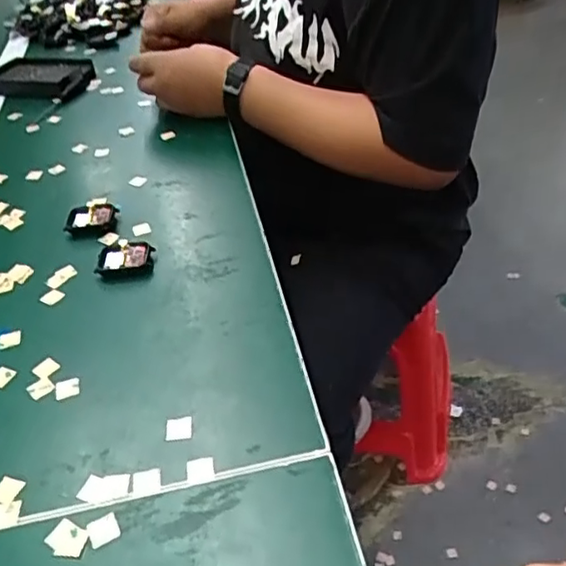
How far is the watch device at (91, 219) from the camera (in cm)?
56.3
